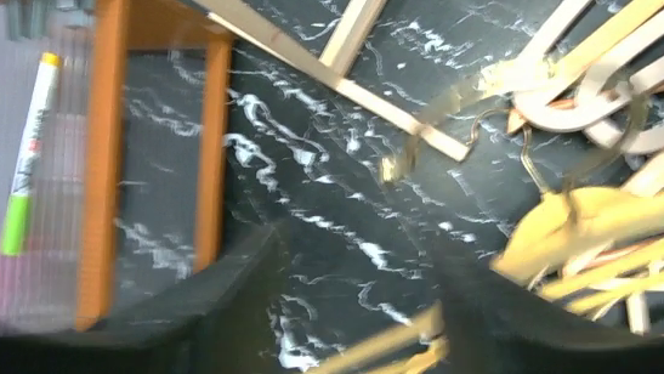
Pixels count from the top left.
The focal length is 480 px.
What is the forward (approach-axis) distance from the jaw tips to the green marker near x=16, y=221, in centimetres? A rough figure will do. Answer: 10 cm.
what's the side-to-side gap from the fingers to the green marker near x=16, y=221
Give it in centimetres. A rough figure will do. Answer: 24 cm left.
